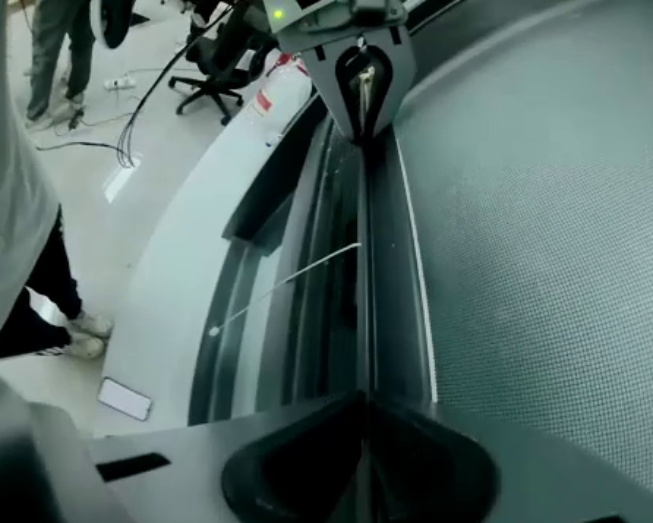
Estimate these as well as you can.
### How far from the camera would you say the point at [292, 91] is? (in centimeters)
103.0 centimeters

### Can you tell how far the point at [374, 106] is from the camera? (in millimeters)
190 millimeters

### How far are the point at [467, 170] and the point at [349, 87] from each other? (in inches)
5.6 inches

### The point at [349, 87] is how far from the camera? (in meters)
0.185 meters

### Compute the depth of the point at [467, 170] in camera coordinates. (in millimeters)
192 millimeters

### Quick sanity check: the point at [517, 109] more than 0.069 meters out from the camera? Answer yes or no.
yes

